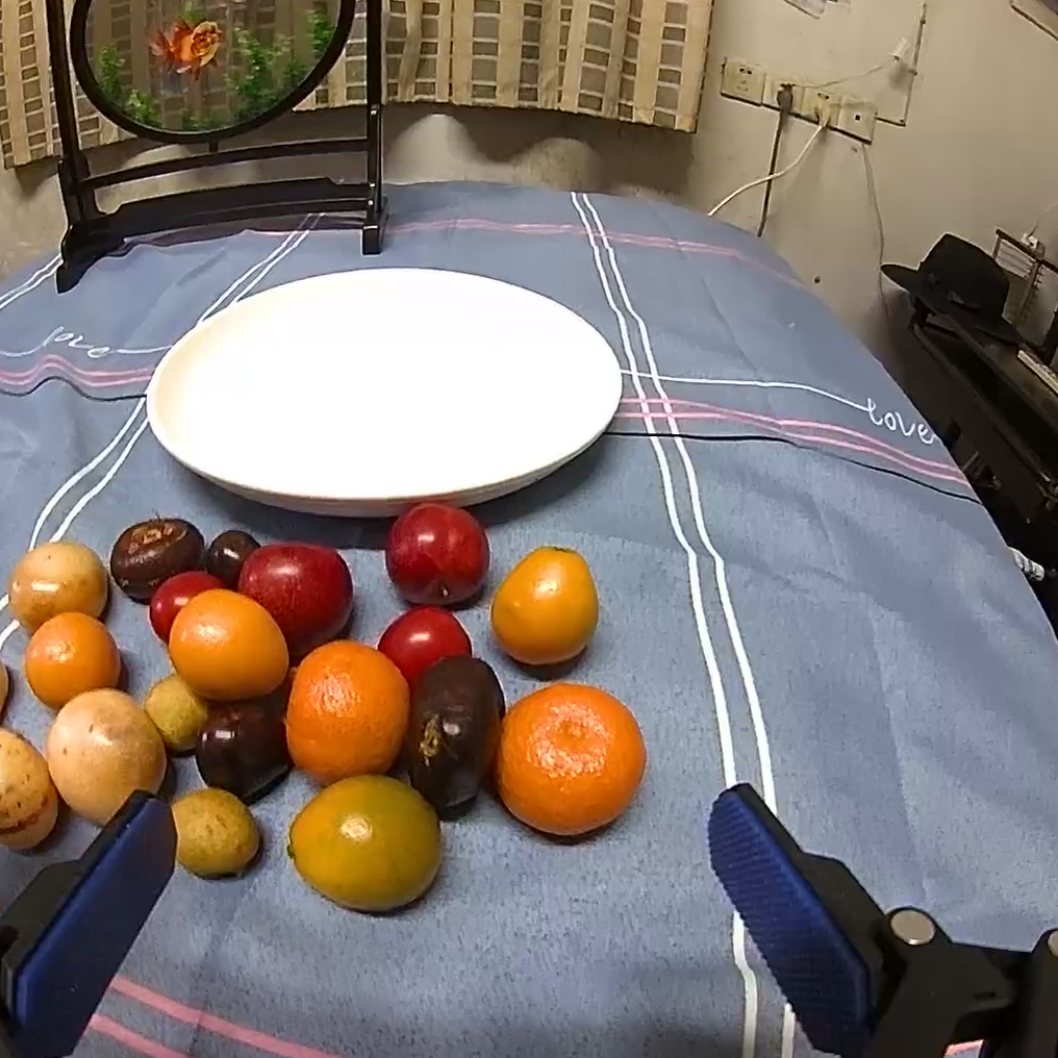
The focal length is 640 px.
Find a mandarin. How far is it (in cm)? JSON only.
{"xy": [569, 757], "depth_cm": 17.3}
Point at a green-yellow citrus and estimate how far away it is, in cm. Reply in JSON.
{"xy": [363, 842], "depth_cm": 15.8}
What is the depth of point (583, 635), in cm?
21.7
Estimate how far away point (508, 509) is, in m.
0.28
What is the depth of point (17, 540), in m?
0.27
